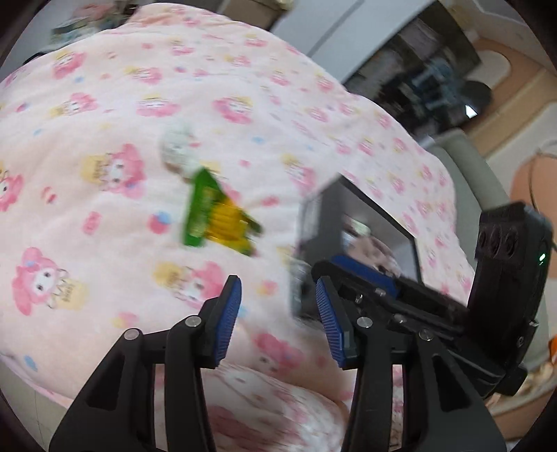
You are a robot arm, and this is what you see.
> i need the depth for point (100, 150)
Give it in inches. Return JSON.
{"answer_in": 8.2}
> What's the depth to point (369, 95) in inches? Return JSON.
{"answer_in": 61.8}
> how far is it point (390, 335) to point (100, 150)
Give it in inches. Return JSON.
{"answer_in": 14.1}
